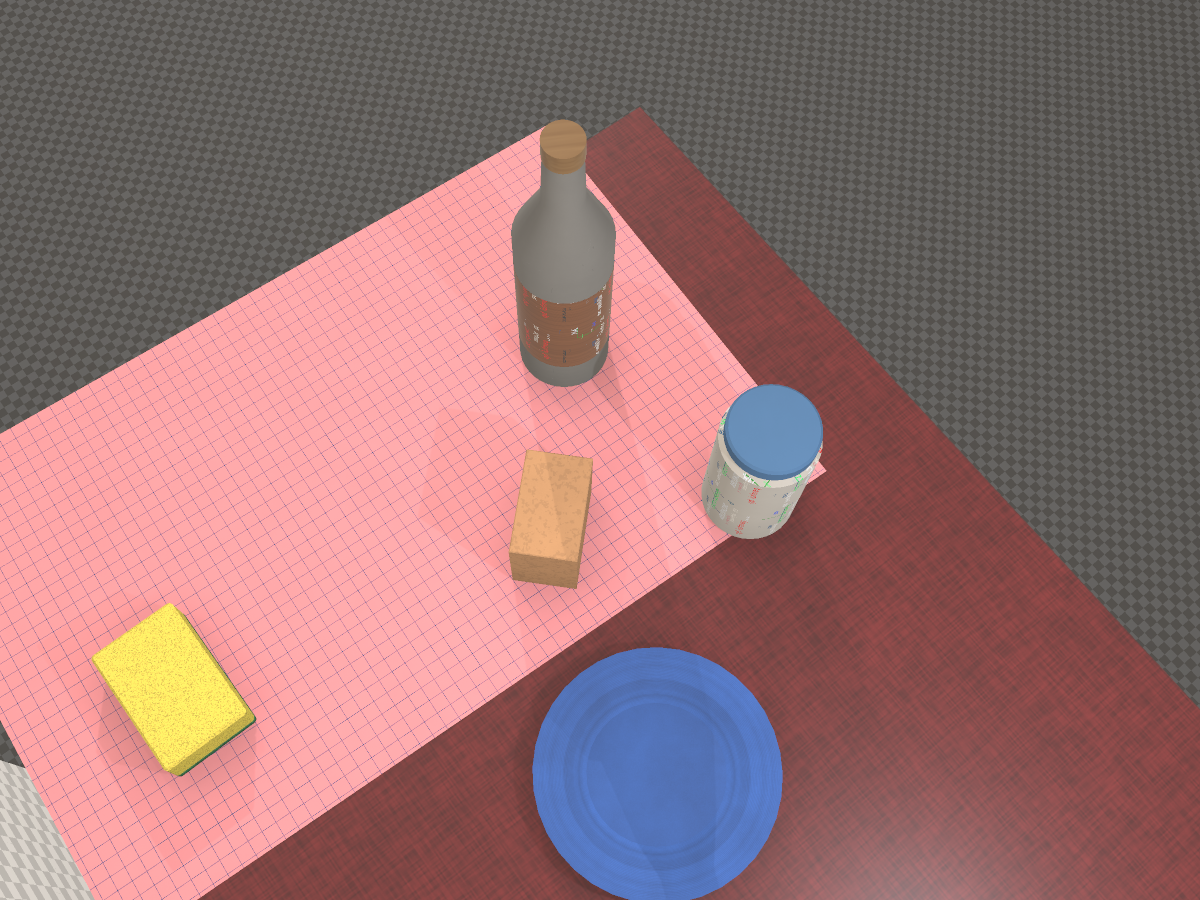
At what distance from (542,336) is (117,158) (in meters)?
1.166

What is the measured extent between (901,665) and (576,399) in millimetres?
342

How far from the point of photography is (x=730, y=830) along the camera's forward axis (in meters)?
0.936

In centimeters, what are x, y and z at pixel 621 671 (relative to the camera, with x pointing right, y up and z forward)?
(1.7, -17.0, 97.3)

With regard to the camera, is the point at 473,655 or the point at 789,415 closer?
the point at 789,415

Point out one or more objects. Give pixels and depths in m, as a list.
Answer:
- plate (657, 775): 0.956 m
- jar (761, 460): 0.894 m

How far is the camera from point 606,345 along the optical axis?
105.6 centimetres

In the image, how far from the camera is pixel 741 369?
3.559ft

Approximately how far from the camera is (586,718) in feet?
3.163

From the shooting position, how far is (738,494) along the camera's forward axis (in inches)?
37.02

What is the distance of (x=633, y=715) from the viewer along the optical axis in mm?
972

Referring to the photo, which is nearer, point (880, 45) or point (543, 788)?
point (543, 788)

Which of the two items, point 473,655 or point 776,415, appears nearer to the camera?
point 776,415

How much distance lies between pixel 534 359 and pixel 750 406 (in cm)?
21.5

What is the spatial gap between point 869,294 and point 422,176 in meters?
0.681

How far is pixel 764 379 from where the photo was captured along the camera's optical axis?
1.082 m

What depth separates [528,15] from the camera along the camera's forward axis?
1996 millimetres

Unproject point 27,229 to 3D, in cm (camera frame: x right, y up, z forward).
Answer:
(-83.0, 32.0, 183.4)
